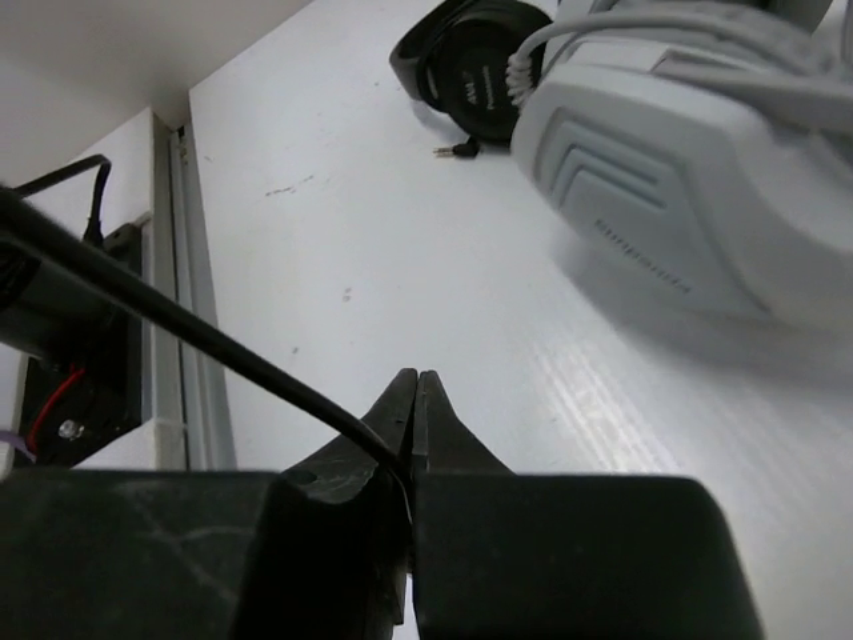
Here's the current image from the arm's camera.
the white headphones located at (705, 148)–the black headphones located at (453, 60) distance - 0.170 m.
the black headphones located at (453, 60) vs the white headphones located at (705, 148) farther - The black headphones.
